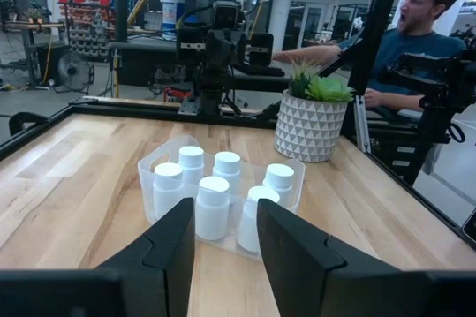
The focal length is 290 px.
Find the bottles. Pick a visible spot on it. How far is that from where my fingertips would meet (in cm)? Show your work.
Where the fingertips would meet: pixel (227, 211), depth ~ 11.0 cm
Bottles: pixel (213, 208), depth ~ 33.7 cm
Ahead = object depth - fingertip depth = 33.7 - 11.0 = 22.7 cm
Right of the fingertips ~ 0.4 cm
Down from the fingertips ~ 3.6 cm
Straight-line distance = sqrt(ahead**2 + right**2 + down**2) = sqrt(22.7**2 + 0.4**2 + 3.6**2) = 23.0 cm
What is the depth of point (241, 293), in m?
0.30
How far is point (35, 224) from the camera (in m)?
0.38
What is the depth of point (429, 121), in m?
0.73
